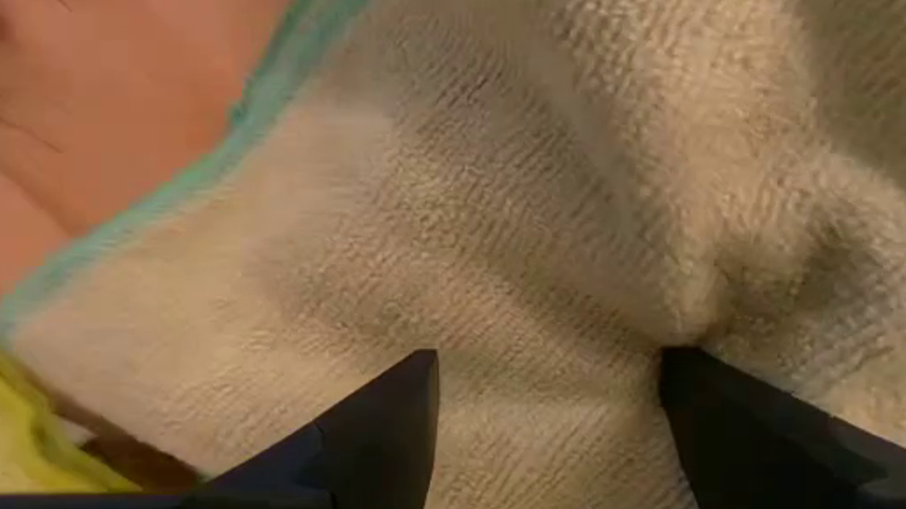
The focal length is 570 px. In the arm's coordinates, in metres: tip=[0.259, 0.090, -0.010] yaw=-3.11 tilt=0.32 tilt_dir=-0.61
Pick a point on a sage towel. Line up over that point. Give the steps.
Sage towel: at (513, 185)
Where the gripper would land: (557, 372)
Gap right in the image ≈ -0.006 m
Gap up in the image ≈ 0.035 m
Image right, in the arm's axes = (cos(yaw), sin(yaw)) = (cos(-3.11), sin(-3.11)) = (-1.000, -0.032)
Image up, in the arm's axes = (-sin(yaw), cos(yaw)) = (0.032, -1.000)
Move = gap right × image right + gap up × image up = -0.006 × (-1.000, -0.032) + 0.035 × (0.032, -1.000) = (0.007, -0.035) m
Goal = tip + move = (0.259, 0.090) + (0.007, -0.035) = (0.266, 0.055) m
Length of the move = √(0.007² + (-0.035)²) = 0.036 m
Lined up before moving (within 0.02 m)? 0.036 ≥ 0.02, so no
